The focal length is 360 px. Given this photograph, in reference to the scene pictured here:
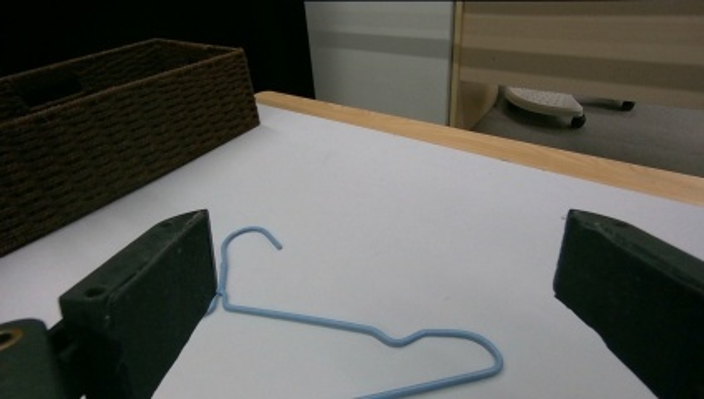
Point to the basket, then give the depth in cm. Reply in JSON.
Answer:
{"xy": [123, 125], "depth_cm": 42.7}

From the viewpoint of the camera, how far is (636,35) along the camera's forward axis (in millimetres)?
1067

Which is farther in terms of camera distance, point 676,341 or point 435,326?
point 435,326

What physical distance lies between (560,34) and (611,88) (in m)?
0.247

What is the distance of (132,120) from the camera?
1.421 ft

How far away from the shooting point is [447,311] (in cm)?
27.1

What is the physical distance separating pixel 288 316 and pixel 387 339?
0.261 feet

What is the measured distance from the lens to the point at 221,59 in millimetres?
503

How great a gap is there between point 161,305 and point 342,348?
0.682 feet

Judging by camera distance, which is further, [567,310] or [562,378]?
[567,310]

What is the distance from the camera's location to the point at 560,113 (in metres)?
1.633

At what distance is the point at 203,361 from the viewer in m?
0.259

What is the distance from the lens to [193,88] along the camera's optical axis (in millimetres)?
483

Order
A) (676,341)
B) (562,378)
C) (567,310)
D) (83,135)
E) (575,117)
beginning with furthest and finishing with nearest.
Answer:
(575,117) → (83,135) → (567,310) → (562,378) → (676,341)

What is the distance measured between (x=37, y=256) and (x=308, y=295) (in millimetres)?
302

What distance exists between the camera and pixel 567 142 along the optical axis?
1.560 meters

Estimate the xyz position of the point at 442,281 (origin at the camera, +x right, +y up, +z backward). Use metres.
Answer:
(0.074, -0.068, -0.295)

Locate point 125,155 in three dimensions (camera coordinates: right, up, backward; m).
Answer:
(-0.275, 0.053, -0.436)

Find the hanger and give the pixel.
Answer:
(357, 326)
